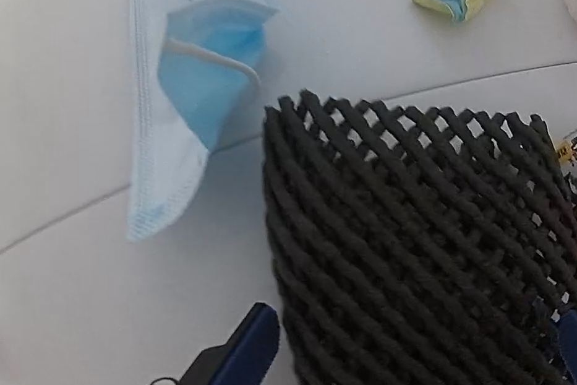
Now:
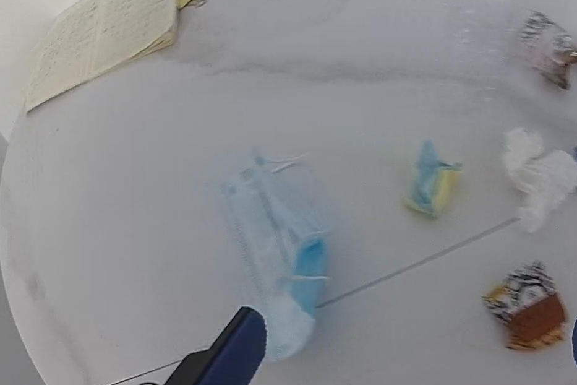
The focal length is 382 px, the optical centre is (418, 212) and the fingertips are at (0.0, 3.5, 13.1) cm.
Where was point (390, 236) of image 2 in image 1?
[386, 44]
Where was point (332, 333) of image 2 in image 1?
[242, 192]
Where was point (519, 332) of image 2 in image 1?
out of view
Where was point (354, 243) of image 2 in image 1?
[322, 46]
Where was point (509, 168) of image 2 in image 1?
out of view
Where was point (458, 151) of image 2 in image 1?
out of view
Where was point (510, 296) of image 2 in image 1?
out of view
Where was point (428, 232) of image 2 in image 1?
[446, 48]
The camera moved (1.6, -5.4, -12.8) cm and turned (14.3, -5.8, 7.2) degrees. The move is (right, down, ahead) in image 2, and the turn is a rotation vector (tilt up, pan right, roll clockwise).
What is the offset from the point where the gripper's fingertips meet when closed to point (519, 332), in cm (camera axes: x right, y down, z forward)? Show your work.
In image 1: out of view, so can't triangulate
Estimated depth ≈ 25.6 cm
Right of the camera ≈ 7.2 cm
Down from the camera ≈ 8.6 cm
Offset = (right, down, depth) - fingertips = (7.2, 8.6, 25.6) - (0.0, 3.5, 13.1) = (7.2, 5.1, 12.5) cm
Between the fingers? no
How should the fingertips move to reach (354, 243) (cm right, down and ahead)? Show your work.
In image 1: (322, 46)
Lens distortion: too large to triangulate
Estimated depth ≈ 29.9 cm
Right of the camera = (x - centre x) * depth / focal length = (354 - 418) * 29.9 / 382 = -5.0 cm
Down from the camera = (y - centre y) * depth / focal length = (243 - 212) * 29.9 / 382 = 2.4 cm
Offset = (right, down, depth) - fingertips = (-5.0, 2.4, 29.9) - (0.0, 3.5, 13.1) = (-5.0, -1.1, 16.8) cm
Between the fingers? no
